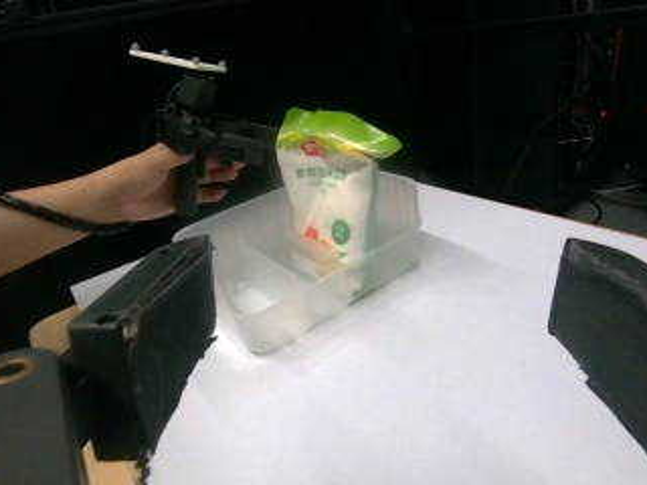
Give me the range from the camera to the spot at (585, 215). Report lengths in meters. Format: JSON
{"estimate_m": 1.782}
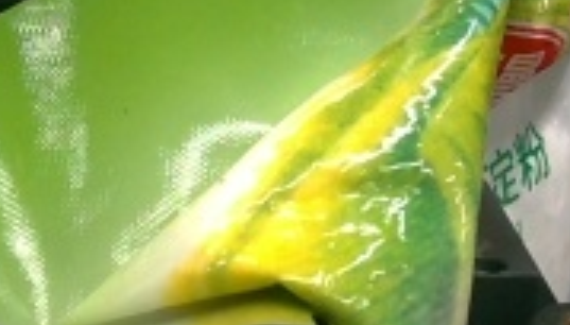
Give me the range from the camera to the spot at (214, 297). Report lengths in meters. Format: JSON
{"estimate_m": 0.075}
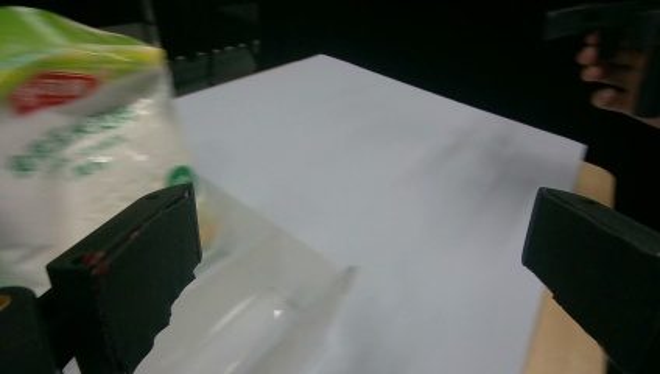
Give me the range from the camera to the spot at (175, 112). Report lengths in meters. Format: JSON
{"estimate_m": 0.229}
